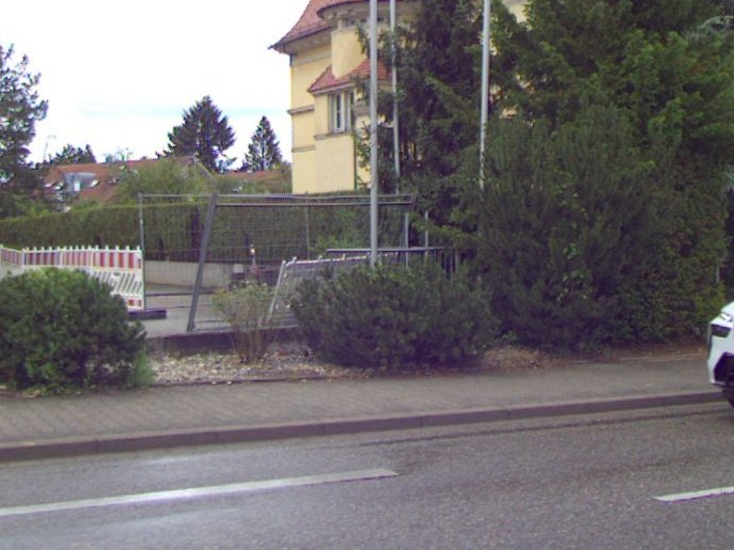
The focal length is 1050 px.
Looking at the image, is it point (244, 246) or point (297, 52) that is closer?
point (244, 246)

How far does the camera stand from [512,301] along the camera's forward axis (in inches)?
522

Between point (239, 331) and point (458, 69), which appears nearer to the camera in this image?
point (239, 331)

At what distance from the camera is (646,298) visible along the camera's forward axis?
46.2ft

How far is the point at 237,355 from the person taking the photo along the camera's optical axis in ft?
39.7

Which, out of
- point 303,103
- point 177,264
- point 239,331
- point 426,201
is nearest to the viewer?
point 239,331

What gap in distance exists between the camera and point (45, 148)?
64.2m

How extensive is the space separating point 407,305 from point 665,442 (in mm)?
4168

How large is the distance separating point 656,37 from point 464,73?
10.4 feet

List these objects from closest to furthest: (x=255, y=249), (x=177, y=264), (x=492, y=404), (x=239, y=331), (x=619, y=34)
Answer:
(x=492, y=404) < (x=239, y=331) < (x=619, y=34) < (x=255, y=249) < (x=177, y=264)

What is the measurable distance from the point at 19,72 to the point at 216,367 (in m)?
55.7

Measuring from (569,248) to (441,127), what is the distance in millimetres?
4410

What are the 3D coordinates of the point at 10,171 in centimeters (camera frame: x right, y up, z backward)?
(-2266, 629, -6518)

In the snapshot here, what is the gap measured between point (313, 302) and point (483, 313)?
6.67 ft

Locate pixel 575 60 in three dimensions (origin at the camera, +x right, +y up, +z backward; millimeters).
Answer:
(2903, 2898, -14883)

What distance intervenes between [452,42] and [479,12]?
5.88 ft

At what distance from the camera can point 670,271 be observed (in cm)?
1420

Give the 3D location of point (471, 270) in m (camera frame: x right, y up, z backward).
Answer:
(1.40, 0.07, -14.36)

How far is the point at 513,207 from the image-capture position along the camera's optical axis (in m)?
12.9

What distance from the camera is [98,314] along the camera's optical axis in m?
10.2

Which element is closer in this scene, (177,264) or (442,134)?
(442,134)

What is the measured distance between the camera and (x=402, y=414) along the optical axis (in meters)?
9.55

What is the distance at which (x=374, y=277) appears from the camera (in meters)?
12.2
